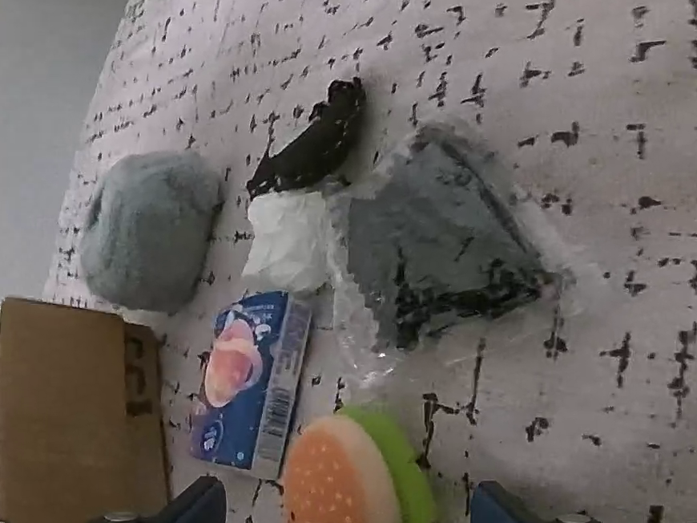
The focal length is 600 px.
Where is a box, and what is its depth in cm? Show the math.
Pixel: (241, 419)
Endpoints: (230, 466), (272, 293)
Size in the image = √((272 − 230)² + (466 − 293)²) = 178 px
Real size ≈ 7.0 cm
Depth = focal length × real size / size in the image = 600 × 7.0 / 178 = 23.6 cm
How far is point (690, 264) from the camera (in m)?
0.137
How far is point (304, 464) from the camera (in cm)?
18.5
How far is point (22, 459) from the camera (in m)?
0.261
